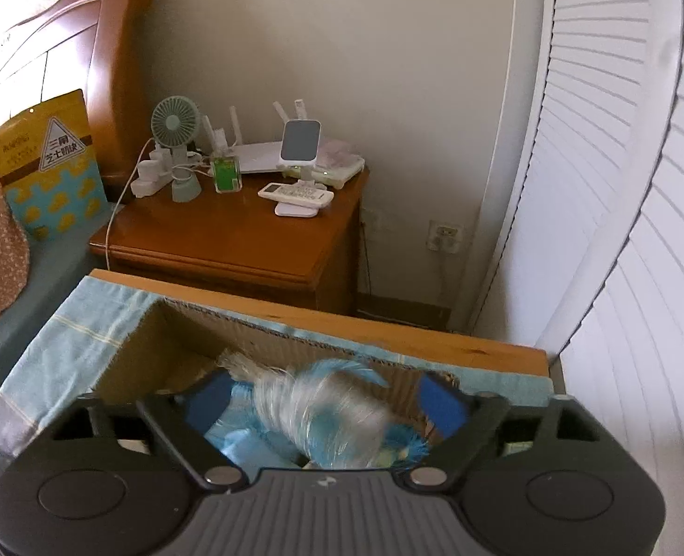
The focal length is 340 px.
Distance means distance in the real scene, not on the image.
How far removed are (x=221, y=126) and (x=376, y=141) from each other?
38.5cm

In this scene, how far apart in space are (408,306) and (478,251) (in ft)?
0.914

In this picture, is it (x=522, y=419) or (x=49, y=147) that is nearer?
(x=522, y=419)

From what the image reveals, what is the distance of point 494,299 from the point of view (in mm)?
750

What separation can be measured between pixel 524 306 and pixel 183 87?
902 mm

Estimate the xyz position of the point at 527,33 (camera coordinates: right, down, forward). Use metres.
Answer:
(0.362, -0.473, 0.474)

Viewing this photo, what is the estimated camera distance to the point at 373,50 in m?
0.602

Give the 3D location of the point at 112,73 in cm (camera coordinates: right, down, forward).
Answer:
(-48.9, -45.4, 53.4)

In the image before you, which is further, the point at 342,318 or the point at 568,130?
the point at 568,130

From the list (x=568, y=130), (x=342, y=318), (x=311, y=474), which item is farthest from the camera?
(x=568, y=130)

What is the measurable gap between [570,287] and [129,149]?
2.822ft

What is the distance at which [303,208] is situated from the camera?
1.903 ft

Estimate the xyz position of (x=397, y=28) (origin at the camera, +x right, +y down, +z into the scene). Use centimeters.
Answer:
(11.6, -50.1, 56.0)

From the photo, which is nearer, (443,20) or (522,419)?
(522,419)

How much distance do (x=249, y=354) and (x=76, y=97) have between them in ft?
2.317

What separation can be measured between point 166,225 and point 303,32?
0.490 meters

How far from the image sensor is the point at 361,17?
0.559 m

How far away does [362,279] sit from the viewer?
99.4 centimetres

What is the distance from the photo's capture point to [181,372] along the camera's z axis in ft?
0.883

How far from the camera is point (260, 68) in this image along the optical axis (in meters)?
0.666

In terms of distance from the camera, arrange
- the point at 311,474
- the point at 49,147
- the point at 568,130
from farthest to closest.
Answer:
the point at 49,147, the point at 568,130, the point at 311,474

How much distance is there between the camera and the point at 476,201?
76.4 cm

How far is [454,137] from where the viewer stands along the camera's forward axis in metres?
0.682
